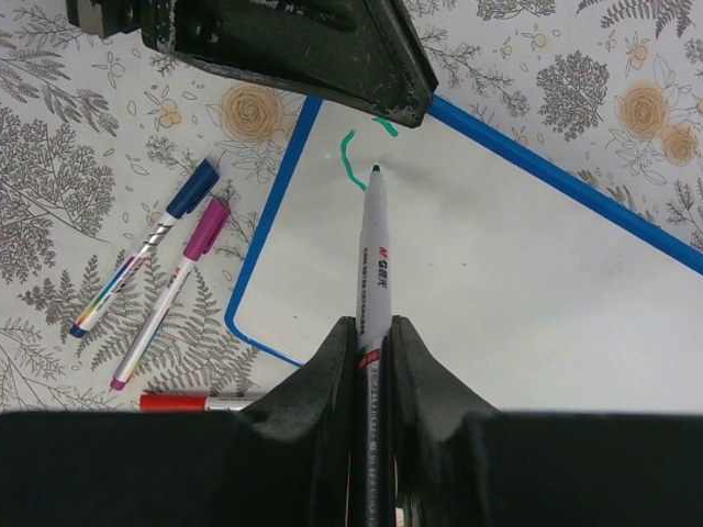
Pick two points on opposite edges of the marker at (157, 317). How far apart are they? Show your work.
Real size: about 13.9 cm
Opposite edges: (118, 389), (222, 204)
Apparent size = sqrt((222 - 118)^2 + (389 - 204)^2) = 212 px
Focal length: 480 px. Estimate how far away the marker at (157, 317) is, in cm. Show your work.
Distance = focal length * real size / apparent size = 480 * 13.9 / 212 = 31.5 cm
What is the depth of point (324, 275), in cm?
24.5
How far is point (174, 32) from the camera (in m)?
0.136
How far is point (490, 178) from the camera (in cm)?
17.6
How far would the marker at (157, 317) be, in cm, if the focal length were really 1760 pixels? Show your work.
Distance = focal length * real size / apparent size = 1760 * 13.9 / 212 = 115.4 cm
